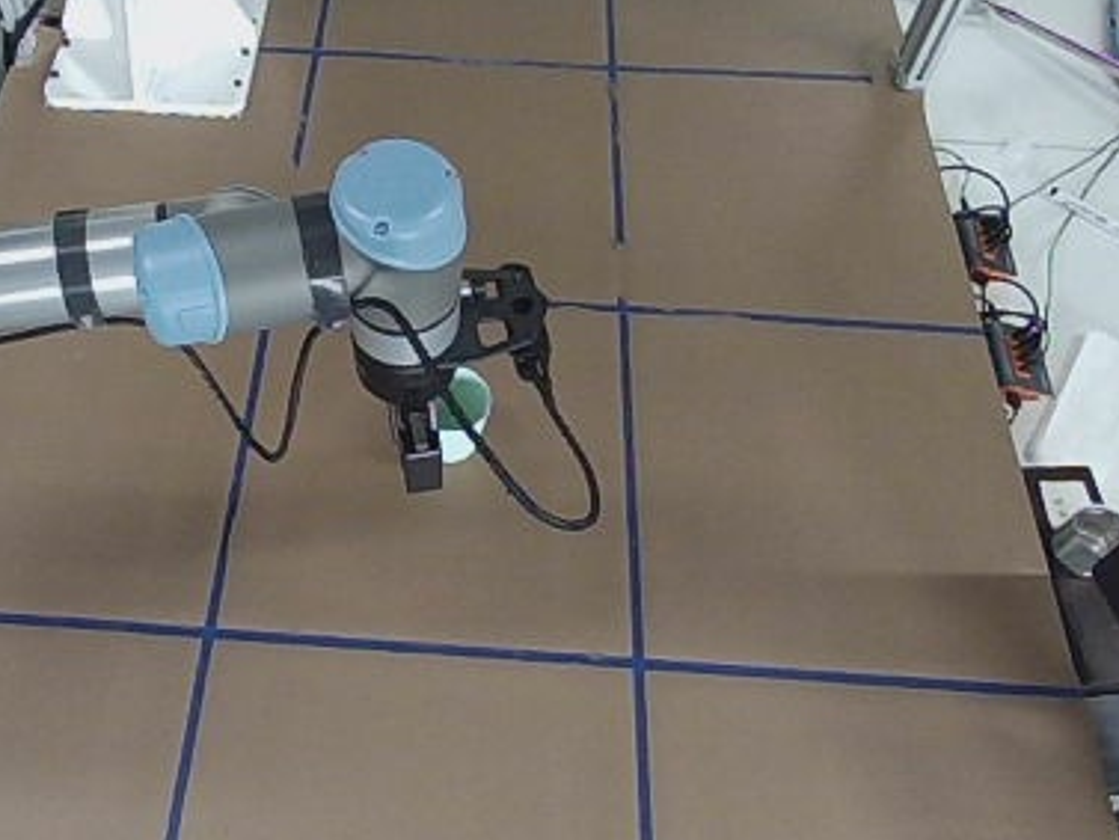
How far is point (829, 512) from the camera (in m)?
1.09
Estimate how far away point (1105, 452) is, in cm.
123.2
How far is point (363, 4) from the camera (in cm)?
153.9
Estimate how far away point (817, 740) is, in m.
0.97
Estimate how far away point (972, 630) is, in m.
1.02
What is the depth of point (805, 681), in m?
0.99
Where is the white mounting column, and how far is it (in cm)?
(143, 19), 135.9 cm
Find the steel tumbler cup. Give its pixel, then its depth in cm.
(1084, 538), 108.4 cm
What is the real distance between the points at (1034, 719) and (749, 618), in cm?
25.5
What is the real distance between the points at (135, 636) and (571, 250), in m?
0.64
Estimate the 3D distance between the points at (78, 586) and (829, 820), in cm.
70.6
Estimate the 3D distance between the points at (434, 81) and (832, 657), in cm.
84.8
